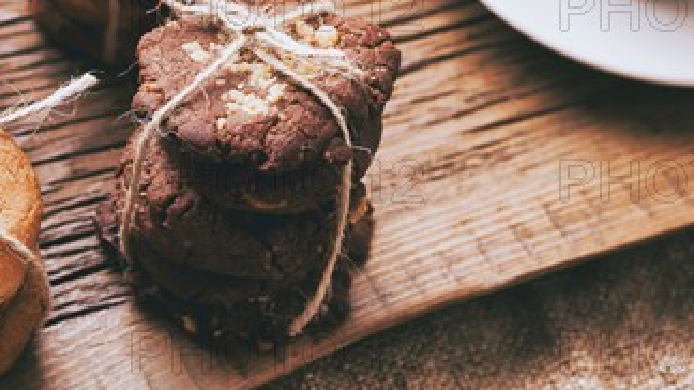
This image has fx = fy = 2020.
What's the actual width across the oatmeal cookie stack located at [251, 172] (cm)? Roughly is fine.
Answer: 6
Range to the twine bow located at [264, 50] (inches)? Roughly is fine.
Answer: 18
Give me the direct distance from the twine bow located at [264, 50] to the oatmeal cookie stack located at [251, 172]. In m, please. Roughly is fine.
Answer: 0.03
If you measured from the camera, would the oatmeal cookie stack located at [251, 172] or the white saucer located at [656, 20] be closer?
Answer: oatmeal cookie stack
